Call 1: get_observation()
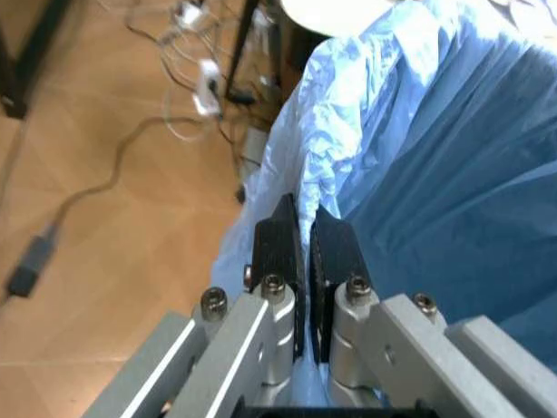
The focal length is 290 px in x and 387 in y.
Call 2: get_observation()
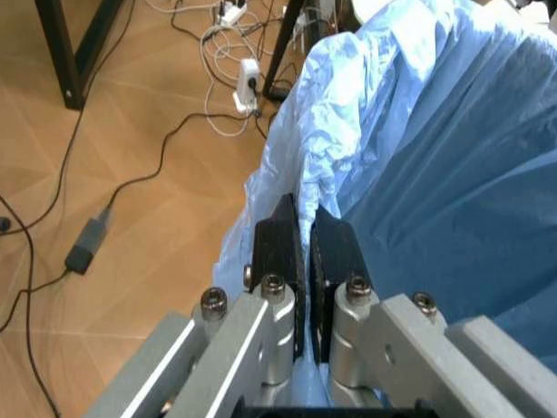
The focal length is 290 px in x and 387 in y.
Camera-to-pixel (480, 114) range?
~16.6 centimetres.
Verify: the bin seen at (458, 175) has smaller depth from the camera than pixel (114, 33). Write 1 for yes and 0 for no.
1
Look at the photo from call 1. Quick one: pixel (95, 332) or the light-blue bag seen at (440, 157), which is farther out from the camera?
Pixel (95, 332).
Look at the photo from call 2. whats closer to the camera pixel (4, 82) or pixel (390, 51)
Pixel (390, 51).
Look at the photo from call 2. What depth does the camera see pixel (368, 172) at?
~17.6 centimetres.
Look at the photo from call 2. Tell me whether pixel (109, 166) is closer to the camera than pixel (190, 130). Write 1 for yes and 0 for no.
1
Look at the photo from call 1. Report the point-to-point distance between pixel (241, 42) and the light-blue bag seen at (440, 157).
~96.3 centimetres.
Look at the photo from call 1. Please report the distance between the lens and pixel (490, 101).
~16.2 centimetres.
